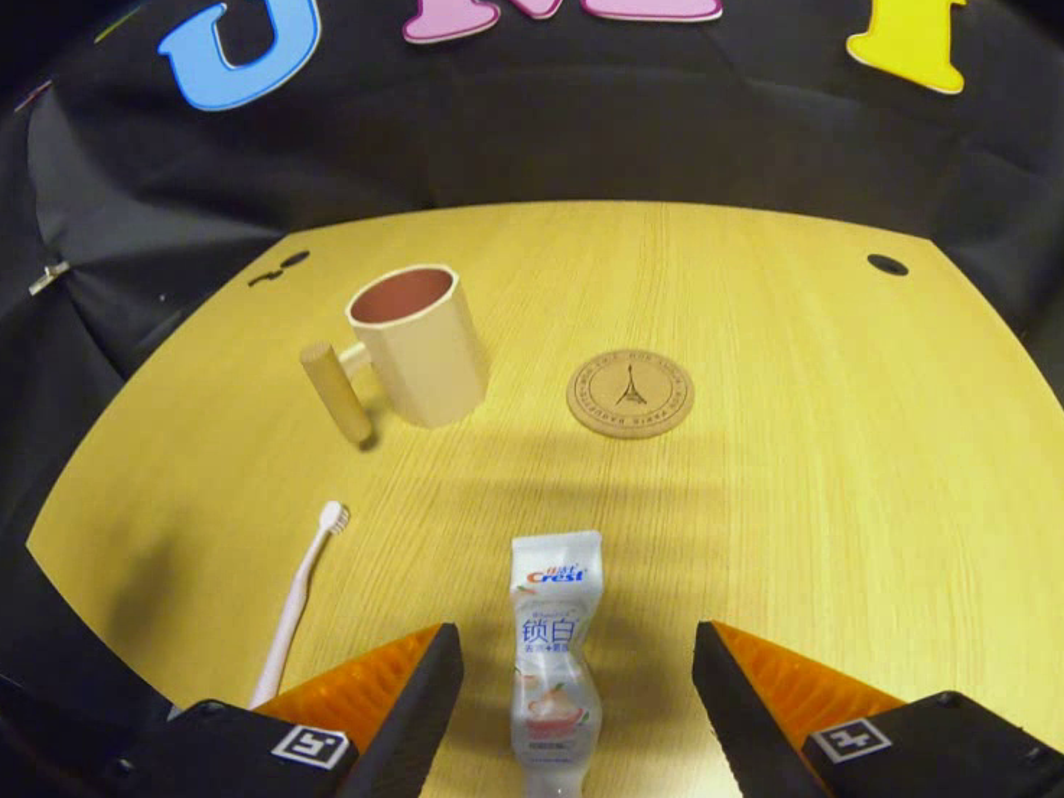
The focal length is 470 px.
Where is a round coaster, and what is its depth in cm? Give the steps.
Position in the image: (628, 388)
Opposite edges: (568, 393), (692, 393)
Span in the image = 692 - 568 = 124 px
True span ≈ 8.7 cm
Depth = focal length × true span / span in the image = 470 × 8.7 / 124 = 33.0 cm
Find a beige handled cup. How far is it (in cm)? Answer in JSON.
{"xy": [403, 345], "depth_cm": 26.5}
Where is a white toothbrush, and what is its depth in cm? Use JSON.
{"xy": [332, 518], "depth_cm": 26.6}
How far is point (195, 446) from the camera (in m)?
0.34
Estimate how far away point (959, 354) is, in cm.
31.8
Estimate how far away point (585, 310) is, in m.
0.40
